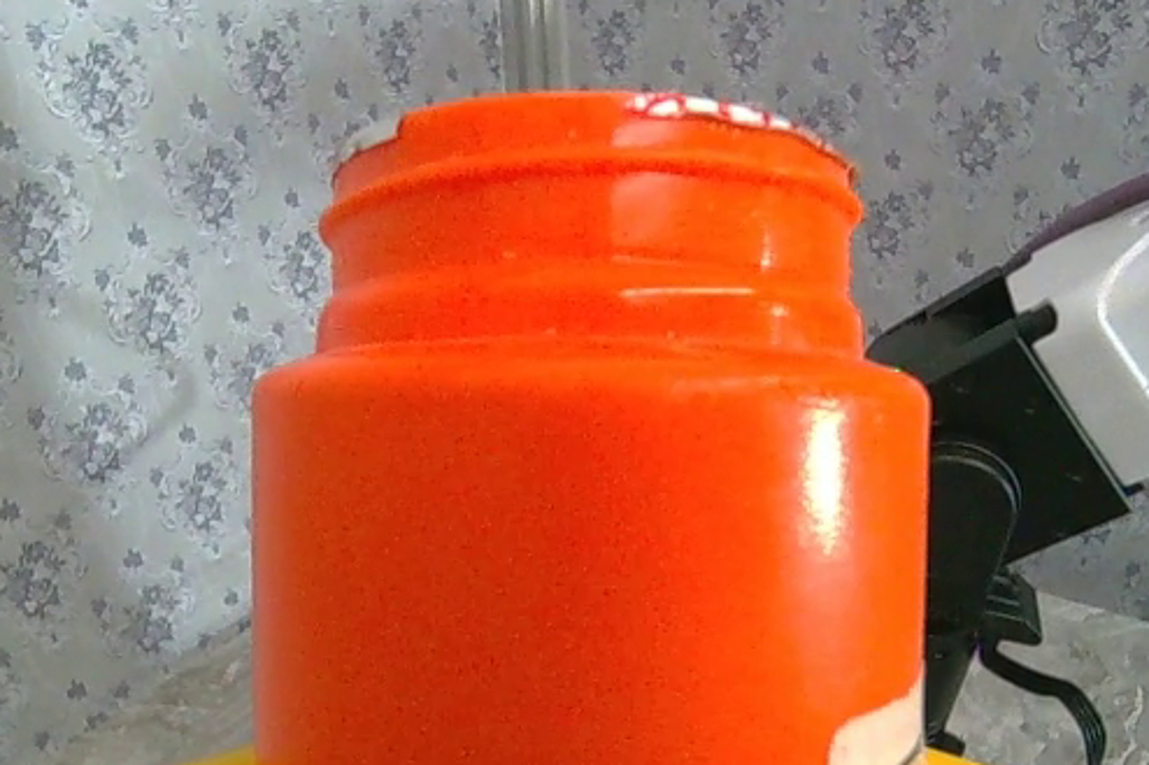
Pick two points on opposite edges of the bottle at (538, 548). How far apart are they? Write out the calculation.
Real span ≈ 4.5 cm
Edges: (254, 548), (924, 548)
Apparent span = 924 − 254 = 670 px
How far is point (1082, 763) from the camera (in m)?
0.49
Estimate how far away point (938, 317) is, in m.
0.28
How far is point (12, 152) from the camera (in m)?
0.48
